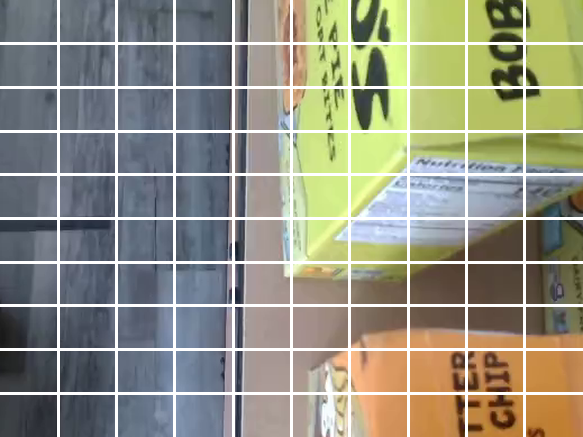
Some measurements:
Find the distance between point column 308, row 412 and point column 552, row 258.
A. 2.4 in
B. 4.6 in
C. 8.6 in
B
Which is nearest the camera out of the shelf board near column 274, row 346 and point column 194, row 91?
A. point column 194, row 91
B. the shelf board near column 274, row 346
B
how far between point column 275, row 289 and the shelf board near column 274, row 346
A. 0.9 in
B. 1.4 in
A
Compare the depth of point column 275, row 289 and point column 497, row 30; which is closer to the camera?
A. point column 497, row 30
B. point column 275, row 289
A
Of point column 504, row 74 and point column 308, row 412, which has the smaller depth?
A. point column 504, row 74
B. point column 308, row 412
A
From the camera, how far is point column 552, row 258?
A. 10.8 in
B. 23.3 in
A
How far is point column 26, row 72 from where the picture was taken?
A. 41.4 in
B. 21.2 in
A
